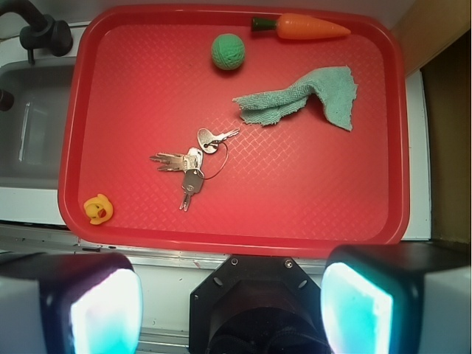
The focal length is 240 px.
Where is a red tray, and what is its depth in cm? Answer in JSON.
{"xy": [318, 213], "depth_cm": 29.7}
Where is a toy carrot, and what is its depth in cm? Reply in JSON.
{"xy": [302, 26], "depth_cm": 29.9}
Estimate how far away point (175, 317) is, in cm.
29.5
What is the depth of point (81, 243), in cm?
30.6
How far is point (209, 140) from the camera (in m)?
0.303
